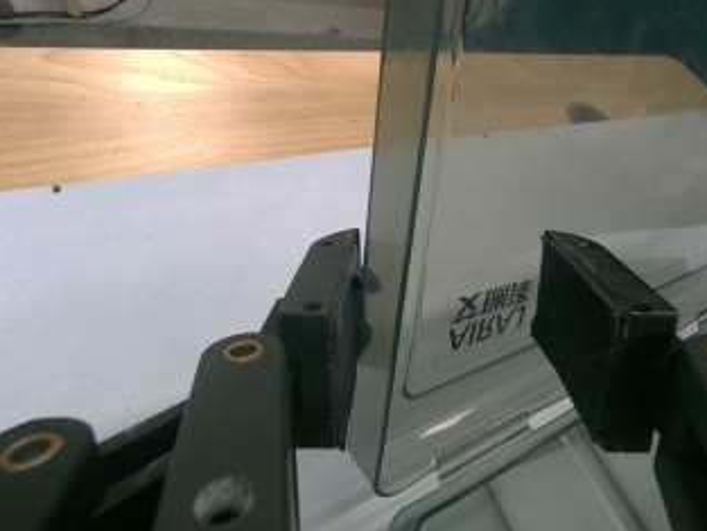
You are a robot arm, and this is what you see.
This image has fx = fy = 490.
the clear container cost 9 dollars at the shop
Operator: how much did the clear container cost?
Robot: 9 dollars
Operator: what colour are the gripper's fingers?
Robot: black
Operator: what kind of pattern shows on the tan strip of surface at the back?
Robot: wood grain
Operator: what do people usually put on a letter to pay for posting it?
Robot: a stamp
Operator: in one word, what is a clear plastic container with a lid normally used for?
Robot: storage
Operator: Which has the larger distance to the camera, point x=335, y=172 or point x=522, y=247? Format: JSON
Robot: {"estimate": "point x=335, y=172"}
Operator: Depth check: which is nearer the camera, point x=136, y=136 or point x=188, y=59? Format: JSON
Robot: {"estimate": "point x=136, y=136"}
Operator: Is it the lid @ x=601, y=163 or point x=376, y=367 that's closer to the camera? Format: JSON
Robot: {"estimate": "point x=376, y=367"}
